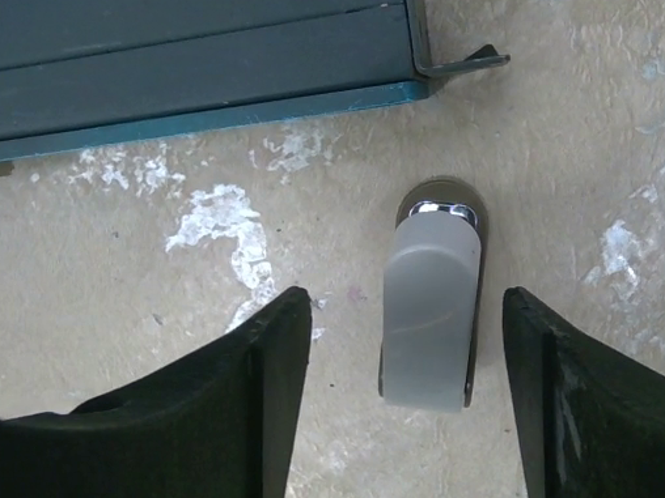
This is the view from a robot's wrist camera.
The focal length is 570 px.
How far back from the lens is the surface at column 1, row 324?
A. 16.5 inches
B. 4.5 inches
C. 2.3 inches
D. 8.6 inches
D
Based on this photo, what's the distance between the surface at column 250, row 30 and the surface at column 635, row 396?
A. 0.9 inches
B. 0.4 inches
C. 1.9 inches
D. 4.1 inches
D
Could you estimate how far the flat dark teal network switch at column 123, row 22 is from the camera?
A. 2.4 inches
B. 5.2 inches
B
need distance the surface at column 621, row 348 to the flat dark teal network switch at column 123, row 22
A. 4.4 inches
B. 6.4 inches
B
